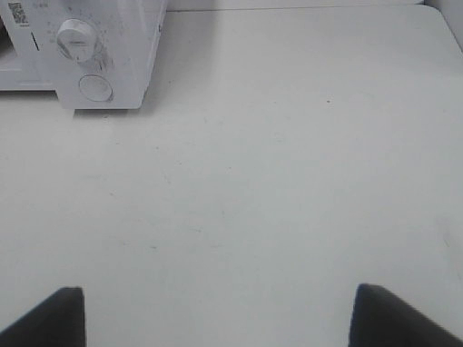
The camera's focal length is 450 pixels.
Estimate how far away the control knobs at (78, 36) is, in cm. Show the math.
Actual span ≈ 3.9 cm
Edges: (68, 58), (86, 22)
Apparent span = √((86 − 68)² + (58 − 22)²) = 40 px
Depth = focal length × actual span ÷ apparent span = 450 × 3.9 ÷ 40 = 43.9 cm
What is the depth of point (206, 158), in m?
0.489
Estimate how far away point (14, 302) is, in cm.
39.1
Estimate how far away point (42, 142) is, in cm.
51.8
